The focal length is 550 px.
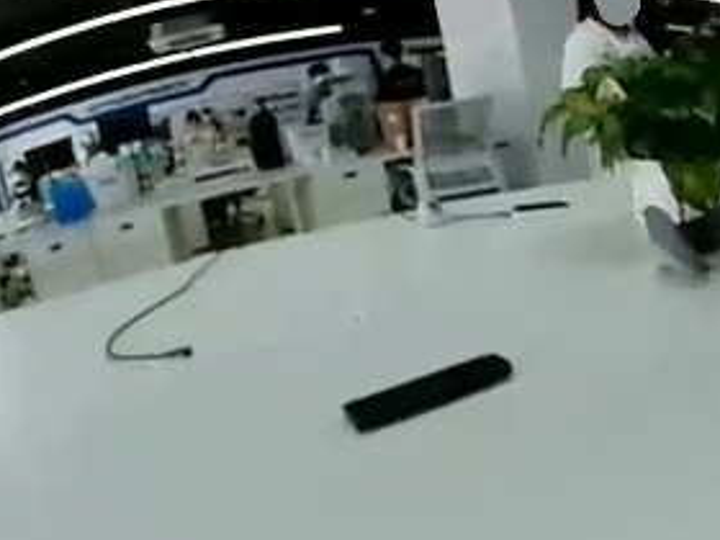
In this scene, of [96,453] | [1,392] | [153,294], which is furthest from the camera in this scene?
[153,294]

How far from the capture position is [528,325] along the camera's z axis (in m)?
0.558

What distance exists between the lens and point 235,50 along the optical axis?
17.169ft

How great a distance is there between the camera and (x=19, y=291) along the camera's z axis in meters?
2.735

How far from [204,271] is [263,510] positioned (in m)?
0.747

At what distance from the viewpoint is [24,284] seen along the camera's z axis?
2735 millimetres

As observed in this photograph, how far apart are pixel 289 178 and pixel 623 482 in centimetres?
283.7

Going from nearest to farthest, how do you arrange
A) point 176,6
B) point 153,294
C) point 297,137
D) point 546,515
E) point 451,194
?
point 546,515 < point 153,294 < point 451,194 < point 297,137 < point 176,6

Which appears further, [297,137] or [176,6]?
[176,6]

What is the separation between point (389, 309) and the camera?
664 millimetres

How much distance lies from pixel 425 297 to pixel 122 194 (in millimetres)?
3096

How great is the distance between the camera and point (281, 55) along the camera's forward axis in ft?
17.551

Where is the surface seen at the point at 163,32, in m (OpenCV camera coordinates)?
(-1.898, -2.427, 4.819)

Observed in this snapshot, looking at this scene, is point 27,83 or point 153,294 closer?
point 153,294

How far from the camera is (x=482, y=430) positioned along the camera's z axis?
0.391 meters

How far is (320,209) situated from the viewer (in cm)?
295.3

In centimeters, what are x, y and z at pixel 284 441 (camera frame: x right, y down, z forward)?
(-6.0, 13.7, 41.9)

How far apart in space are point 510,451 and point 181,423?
29.4 centimetres

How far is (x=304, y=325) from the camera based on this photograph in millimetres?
664

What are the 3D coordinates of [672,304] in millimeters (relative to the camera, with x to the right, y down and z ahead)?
(352, 31, 538)

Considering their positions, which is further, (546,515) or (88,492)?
(88,492)

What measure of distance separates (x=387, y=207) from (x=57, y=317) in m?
2.256

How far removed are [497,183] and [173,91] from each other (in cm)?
364.6
